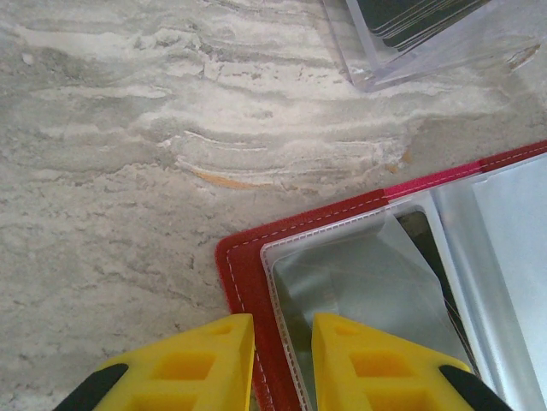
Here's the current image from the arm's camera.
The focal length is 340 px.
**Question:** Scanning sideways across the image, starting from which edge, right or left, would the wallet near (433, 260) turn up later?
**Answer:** Left

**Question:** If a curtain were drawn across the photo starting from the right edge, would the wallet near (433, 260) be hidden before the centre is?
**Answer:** Yes

